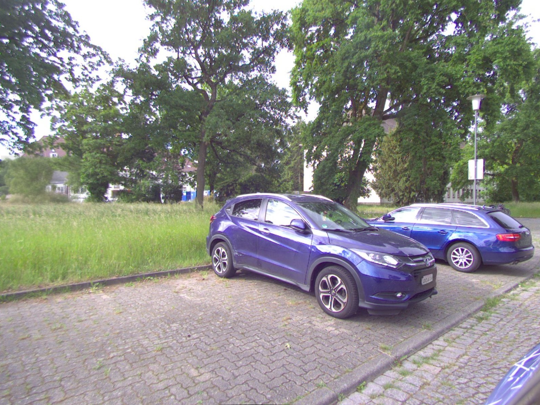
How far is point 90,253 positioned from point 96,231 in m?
1.22

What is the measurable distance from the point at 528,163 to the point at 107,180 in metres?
60.9

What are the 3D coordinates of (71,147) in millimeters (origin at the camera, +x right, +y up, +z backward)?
(-27492, 7292, -45247)

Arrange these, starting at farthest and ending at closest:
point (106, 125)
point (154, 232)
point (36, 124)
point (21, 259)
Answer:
point (106, 125)
point (36, 124)
point (154, 232)
point (21, 259)

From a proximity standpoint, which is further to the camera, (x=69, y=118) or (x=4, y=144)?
(x=69, y=118)

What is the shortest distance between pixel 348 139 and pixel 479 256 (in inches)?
694

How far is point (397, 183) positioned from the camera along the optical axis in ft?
145

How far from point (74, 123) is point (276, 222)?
50.6 m

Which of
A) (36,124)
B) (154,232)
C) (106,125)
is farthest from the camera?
(106,125)

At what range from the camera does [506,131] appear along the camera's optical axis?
154ft

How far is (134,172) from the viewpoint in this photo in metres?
44.1

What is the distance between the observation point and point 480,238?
7.34 meters

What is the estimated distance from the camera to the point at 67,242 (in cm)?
615

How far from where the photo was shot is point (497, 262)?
7.26m

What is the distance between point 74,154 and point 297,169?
40697 mm

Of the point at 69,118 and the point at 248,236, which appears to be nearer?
the point at 248,236

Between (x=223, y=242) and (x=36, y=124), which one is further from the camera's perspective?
(x=36, y=124)

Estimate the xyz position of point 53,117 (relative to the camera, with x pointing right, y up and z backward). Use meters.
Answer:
(-28.66, 10.77, -42.98)

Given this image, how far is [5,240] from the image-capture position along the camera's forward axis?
19.3 feet

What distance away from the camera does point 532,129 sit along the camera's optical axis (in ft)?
146

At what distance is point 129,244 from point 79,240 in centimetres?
104

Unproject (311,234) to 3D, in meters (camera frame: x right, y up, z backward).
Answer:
(0.59, -0.45, -4.87)

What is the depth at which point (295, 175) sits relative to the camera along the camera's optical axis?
6995cm
